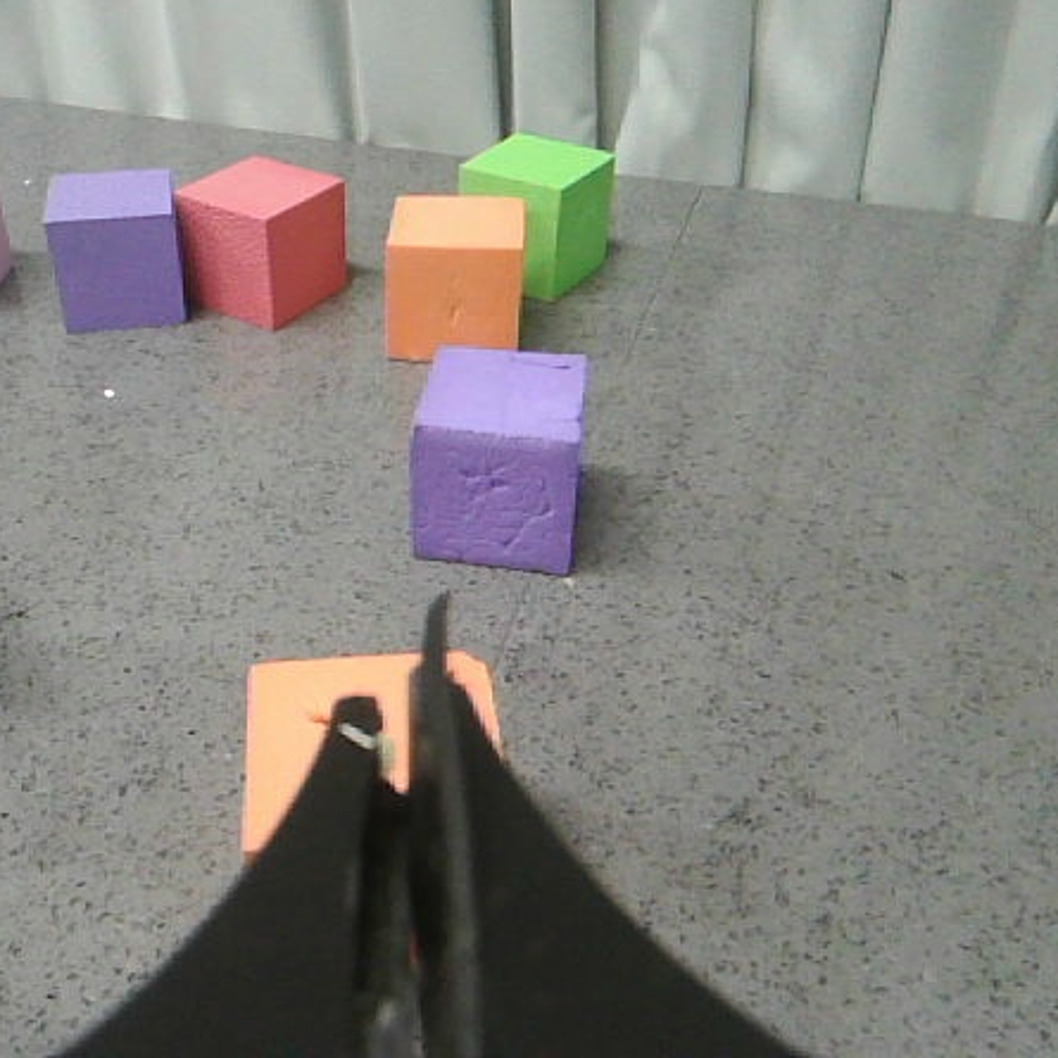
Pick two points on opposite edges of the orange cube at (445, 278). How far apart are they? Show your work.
True span ≈ 6.1 cm
Opposite edges: (386, 278), (521, 278)
Apparent span = 521 - 386 = 135 px
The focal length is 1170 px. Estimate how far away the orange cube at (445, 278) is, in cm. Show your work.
Distance from the camera = focal length · true span / apparent span = 1170 · 6.1 / 135 = 52.9 cm
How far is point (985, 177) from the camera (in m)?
0.688
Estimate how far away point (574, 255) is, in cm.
60.9
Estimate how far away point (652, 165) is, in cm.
74.3
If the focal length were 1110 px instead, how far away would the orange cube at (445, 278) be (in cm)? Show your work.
Distance from the camera = focal length · true span / apparent span = 1110 · 6.1 / 135 = 50.2 cm
